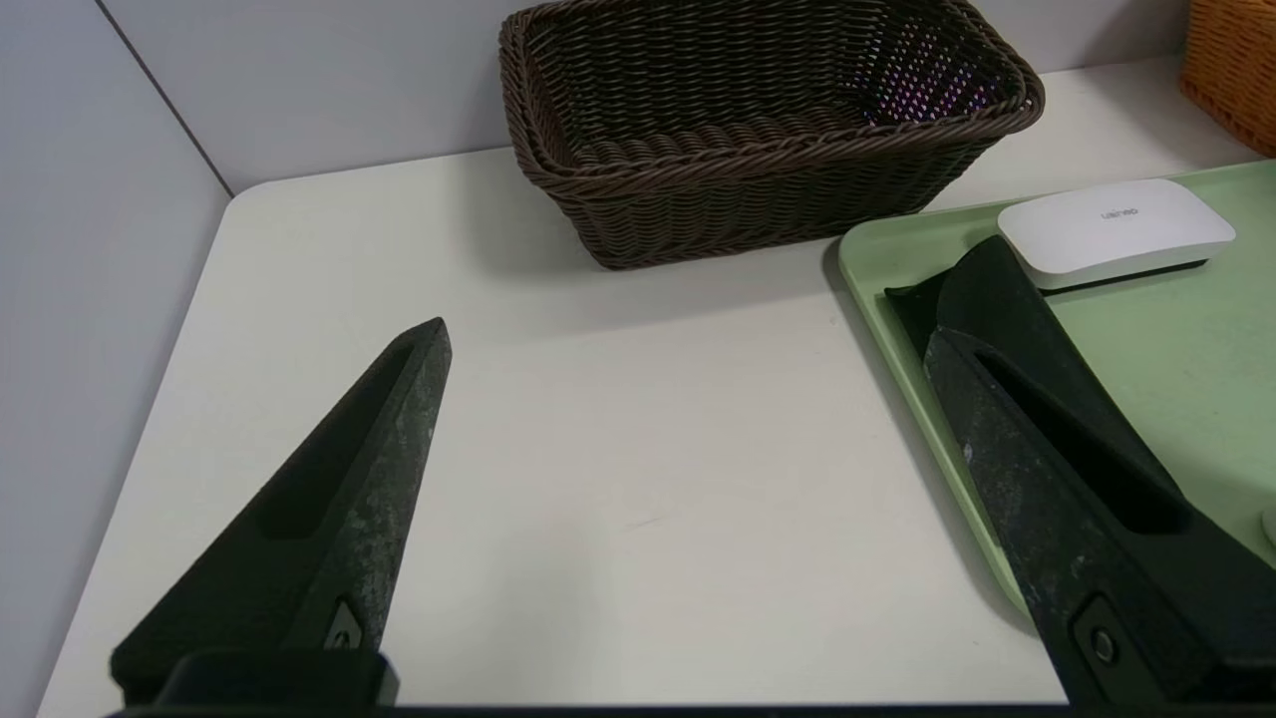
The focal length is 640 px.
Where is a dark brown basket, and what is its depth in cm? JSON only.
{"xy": [733, 126], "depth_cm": 50.0}
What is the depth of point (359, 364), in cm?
39.0
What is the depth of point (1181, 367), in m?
0.350
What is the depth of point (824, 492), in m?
0.319
